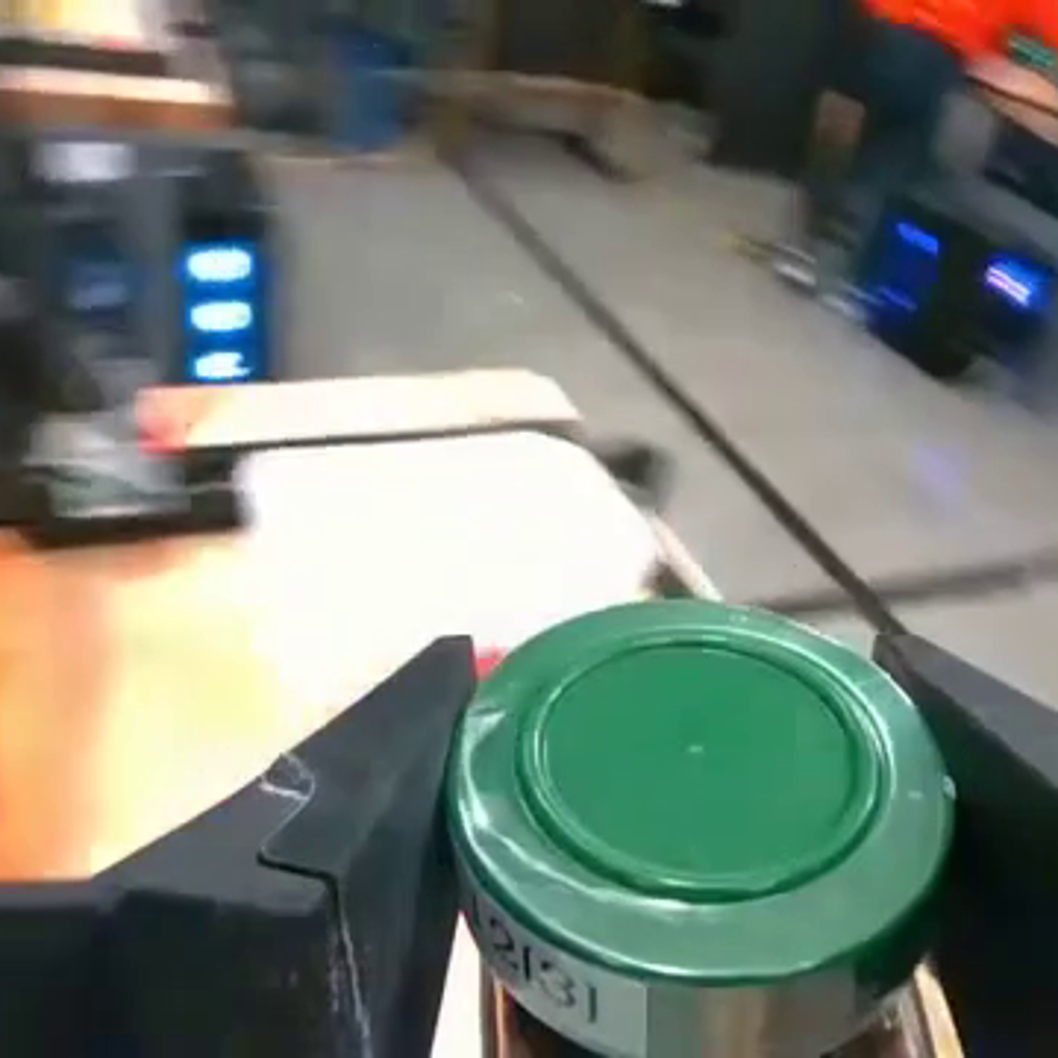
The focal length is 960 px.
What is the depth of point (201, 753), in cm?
46.5
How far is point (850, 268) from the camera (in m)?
3.718
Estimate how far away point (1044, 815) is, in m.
0.073
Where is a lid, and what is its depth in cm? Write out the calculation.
Location: (703, 780)
Edges: (451, 793), (947, 793)
Size in the image = 947 - 451 = 496 px
True size ~ 4.3 cm
Depth = focal length * true size / size in the image = 960 * 4.3 / 496 = 8.3 cm
